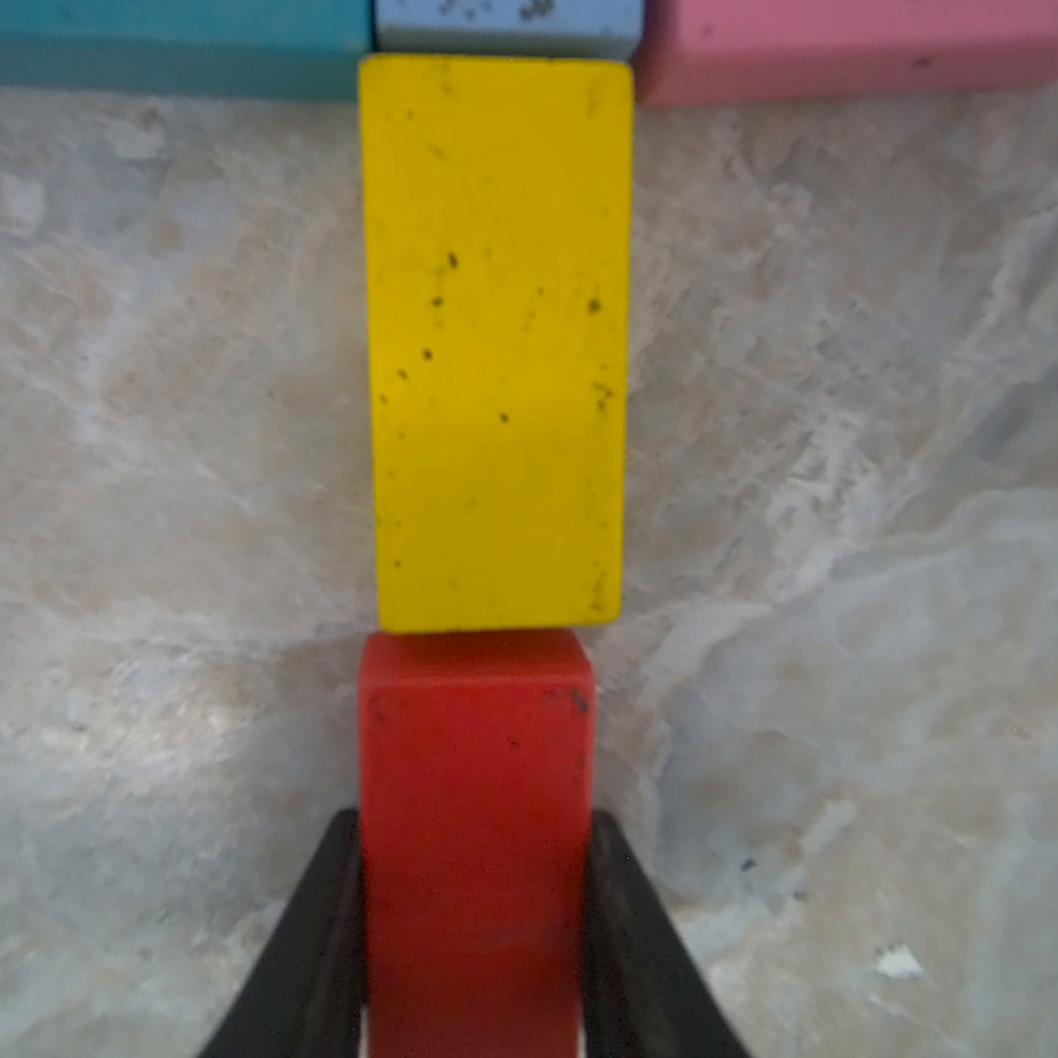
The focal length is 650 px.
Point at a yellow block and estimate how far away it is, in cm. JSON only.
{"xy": [494, 140], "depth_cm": 7.2}
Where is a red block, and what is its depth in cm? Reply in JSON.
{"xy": [474, 705], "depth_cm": 8.0}
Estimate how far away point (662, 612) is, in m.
0.098
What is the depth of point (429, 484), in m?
0.077
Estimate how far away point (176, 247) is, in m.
0.084
